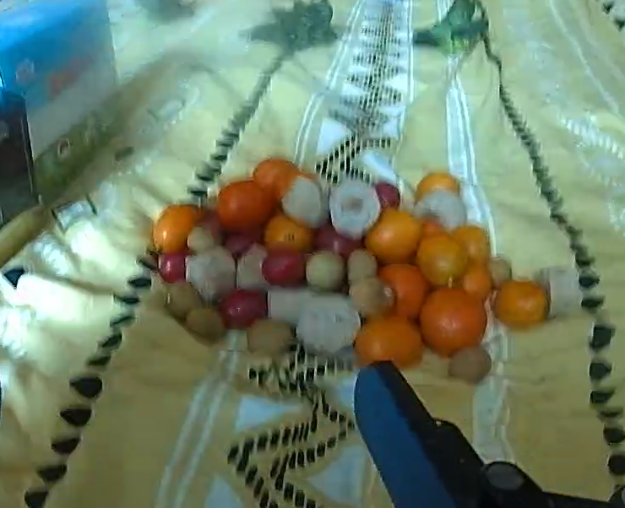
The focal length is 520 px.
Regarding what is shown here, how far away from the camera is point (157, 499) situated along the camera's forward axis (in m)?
0.20

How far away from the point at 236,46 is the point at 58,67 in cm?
35.8

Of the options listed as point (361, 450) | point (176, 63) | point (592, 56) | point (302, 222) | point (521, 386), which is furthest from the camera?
point (592, 56)

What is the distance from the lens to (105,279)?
336mm

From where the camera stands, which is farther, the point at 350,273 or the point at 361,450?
the point at 350,273

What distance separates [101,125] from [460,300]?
0.37 meters

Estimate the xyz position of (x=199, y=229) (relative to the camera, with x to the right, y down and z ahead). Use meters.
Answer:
(-0.079, -0.017, 0.358)

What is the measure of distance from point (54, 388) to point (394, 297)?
200 mm

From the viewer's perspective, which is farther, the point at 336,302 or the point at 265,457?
the point at 336,302

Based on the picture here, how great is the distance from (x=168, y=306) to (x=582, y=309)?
0.28m

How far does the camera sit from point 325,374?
281 mm

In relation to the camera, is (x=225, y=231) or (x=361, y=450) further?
(x=225, y=231)

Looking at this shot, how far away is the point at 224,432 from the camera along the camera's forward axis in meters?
0.23

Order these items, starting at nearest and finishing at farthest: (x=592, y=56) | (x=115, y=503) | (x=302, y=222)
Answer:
(x=115, y=503), (x=302, y=222), (x=592, y=56)

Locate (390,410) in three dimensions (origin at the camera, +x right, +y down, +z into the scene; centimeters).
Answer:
(1.7, 3.1, 10.0)

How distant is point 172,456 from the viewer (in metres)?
0.22

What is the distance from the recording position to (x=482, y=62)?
665 millimetres

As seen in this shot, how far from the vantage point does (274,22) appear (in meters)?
0.70

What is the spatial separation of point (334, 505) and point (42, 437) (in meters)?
0.15

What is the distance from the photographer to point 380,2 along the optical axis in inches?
36.64

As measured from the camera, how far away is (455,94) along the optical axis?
0.58 m

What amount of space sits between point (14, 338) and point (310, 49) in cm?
57.3

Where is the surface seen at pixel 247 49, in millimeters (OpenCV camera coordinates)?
(-81, -285, 684)
